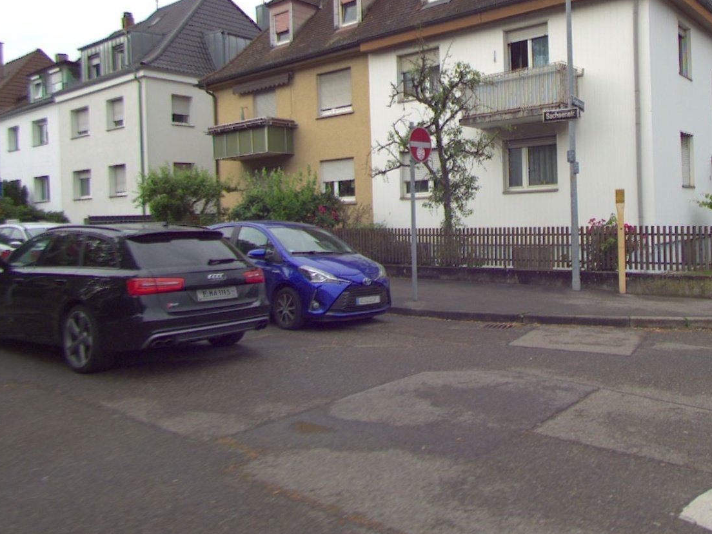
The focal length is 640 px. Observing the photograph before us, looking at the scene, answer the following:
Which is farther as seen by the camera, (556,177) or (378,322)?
(556,177)

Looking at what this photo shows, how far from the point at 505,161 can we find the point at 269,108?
10.4m

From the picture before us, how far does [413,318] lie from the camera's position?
9.95 meters

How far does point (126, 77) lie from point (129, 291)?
86.6ft

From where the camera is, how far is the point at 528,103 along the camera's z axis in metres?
15.0

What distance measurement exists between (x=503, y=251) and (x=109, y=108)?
83.1 ft

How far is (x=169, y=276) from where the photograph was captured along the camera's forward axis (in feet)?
21.7

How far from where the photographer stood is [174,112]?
30.7m

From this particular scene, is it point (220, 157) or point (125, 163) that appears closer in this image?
point (220, 157)

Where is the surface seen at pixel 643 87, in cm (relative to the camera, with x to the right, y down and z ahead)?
(668, -401, 1392)

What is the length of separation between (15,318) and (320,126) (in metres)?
13.8

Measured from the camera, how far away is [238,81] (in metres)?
24.6

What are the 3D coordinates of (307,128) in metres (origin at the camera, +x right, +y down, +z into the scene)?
(-1.63, -4.61, 22.26)

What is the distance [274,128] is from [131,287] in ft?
53.7

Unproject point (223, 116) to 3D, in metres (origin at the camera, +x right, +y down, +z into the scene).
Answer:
(-5.10, -5.67, 25.64)

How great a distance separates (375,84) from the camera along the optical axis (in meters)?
19.9

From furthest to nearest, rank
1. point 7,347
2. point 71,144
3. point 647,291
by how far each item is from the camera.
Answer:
point 71,144
point 647,291
point 7,347

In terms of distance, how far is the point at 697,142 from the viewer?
53.2 ft

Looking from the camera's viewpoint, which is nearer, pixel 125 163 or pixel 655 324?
pixel 655 324

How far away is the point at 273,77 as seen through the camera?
23080 mm

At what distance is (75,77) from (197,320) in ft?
116

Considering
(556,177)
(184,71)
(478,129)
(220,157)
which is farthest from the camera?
(184,71)

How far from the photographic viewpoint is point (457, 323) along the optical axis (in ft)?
31.2
